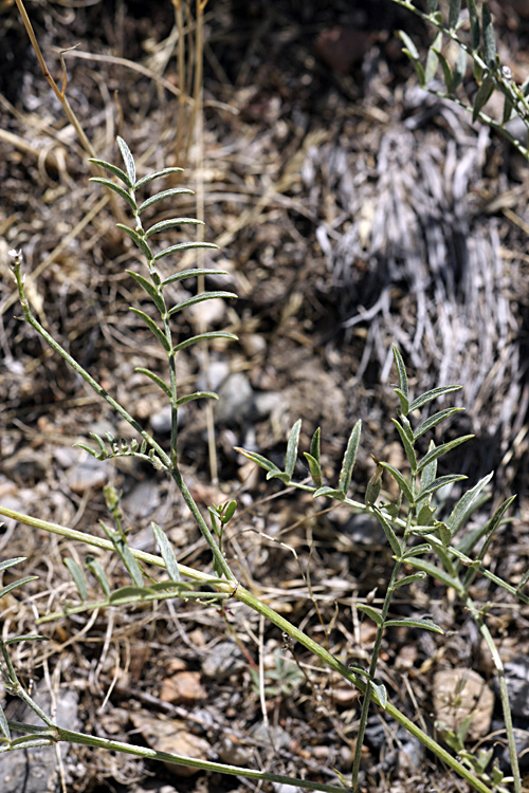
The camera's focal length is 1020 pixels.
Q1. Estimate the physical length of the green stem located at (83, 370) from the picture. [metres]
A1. around 0.056 m

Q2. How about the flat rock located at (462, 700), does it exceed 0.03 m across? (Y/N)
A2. N

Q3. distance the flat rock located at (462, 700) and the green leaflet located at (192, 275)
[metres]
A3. Somewhere around 0.157 m.

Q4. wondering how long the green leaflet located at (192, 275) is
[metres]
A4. Probably 0.015 m.

